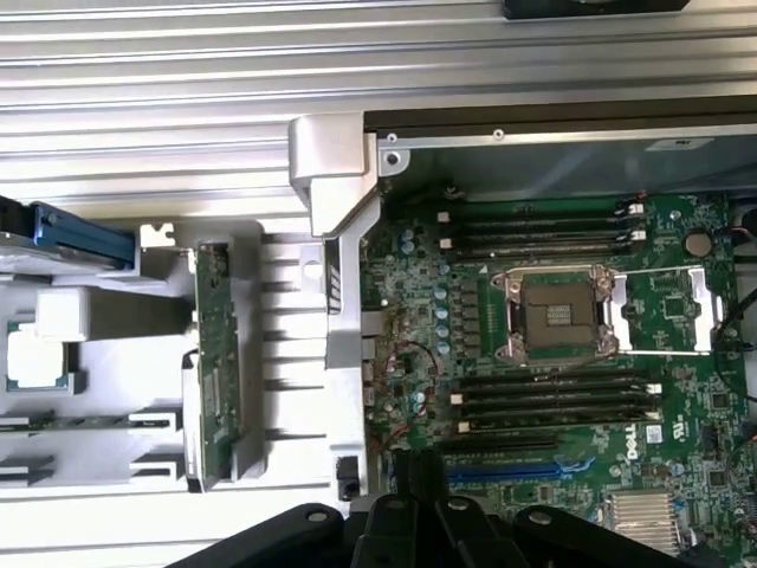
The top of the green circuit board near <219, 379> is 8.1 cm above the table.
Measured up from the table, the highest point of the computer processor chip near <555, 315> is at 2.4 cm.
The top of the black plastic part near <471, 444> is 2.3 cm above the table.
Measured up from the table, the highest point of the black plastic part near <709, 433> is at 2.4 cm.
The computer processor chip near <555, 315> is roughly 7.8 cm across.
